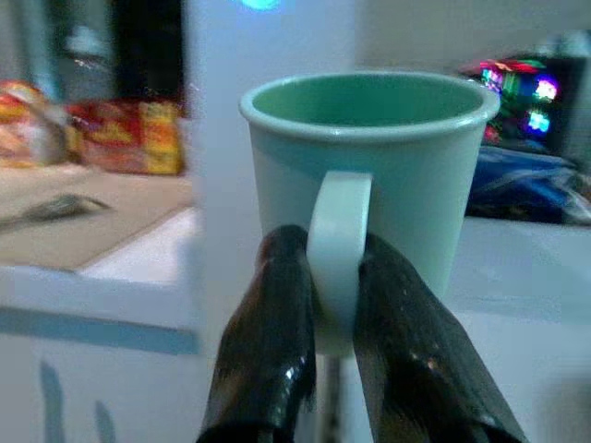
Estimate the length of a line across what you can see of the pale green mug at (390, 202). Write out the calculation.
True size: about 6.8 cm
Edge pixels: (263, 226), (468, 188)
Size in pixels = sqrt((468 - 263)^2 + (226 - 188)^2) = 208 px
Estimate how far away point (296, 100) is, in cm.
15.4
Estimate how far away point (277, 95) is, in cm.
14.6
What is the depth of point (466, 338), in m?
0.065
